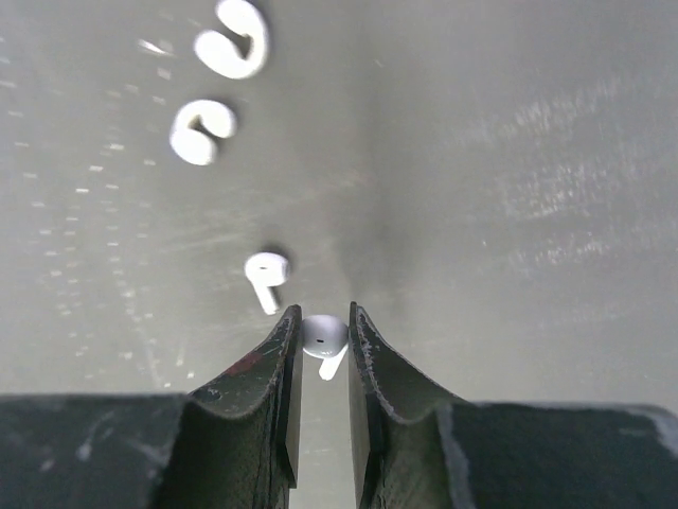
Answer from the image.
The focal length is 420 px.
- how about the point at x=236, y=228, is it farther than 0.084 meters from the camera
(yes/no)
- yes
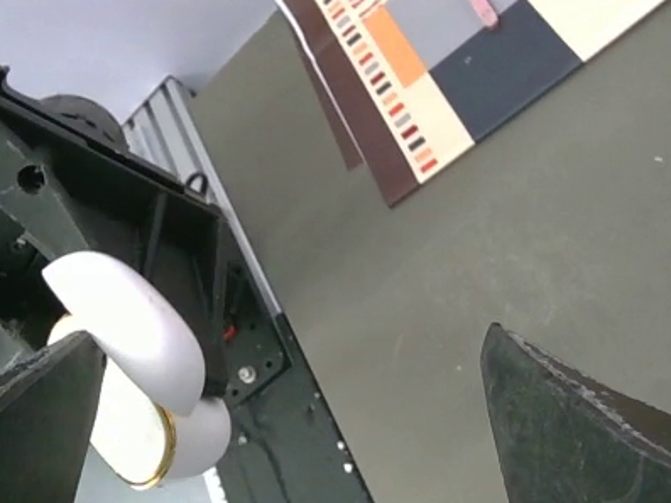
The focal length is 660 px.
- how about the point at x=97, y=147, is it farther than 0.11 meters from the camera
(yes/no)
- yes
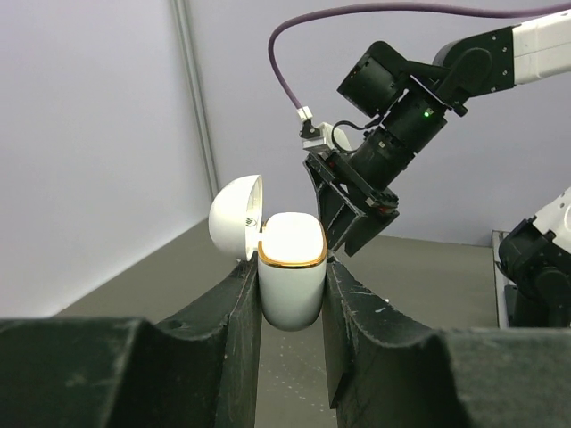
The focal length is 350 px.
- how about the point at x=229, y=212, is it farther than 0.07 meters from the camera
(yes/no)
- yes
